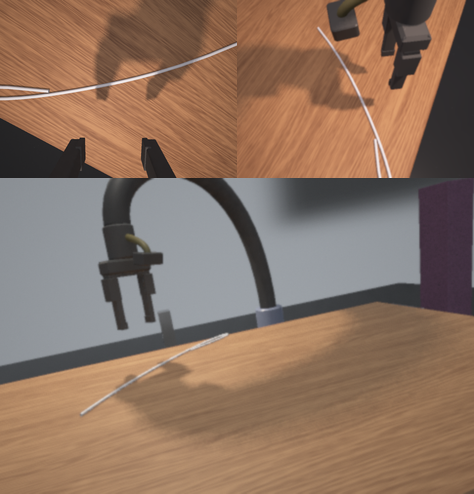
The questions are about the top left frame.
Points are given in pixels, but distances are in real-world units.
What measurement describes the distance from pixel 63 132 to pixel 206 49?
27.4cm

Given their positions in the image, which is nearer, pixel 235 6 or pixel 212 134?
pixel 235 6

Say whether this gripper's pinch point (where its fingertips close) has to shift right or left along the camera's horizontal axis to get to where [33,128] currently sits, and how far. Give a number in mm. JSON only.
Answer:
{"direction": "left", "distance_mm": 136}

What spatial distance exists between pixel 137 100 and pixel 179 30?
0.129 m

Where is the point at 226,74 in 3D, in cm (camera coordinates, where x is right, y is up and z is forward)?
(18.5, 2.4, 22.6)

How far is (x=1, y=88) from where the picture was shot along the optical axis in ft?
0.659

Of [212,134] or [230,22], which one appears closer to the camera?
[230,22]

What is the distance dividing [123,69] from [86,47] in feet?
0.219

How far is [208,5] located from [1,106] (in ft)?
1.174

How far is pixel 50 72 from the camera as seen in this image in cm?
20.6

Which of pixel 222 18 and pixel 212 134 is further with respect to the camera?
pixel 212 134

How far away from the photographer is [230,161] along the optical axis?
25.8 centimetres

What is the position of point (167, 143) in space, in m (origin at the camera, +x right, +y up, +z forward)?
(0.090, -0.099, 0.242)

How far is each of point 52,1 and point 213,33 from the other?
251mm

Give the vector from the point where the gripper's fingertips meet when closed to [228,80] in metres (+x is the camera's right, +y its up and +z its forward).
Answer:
(0.195, 0.075, 0.092)

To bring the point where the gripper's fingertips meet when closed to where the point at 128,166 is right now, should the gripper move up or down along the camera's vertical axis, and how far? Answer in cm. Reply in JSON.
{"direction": "down", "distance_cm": 8.2}

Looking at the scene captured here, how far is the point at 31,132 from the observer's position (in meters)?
0.221

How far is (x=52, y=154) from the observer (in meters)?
1.105

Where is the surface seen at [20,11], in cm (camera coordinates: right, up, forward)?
(-13.9, 11.0, 18.9)

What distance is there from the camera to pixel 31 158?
1098mm

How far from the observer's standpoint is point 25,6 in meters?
0.188

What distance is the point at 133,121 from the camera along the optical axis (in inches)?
9.05

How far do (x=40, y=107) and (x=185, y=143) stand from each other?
0.855 feet

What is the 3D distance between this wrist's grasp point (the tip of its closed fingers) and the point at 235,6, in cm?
27.6

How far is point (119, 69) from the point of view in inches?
8.37
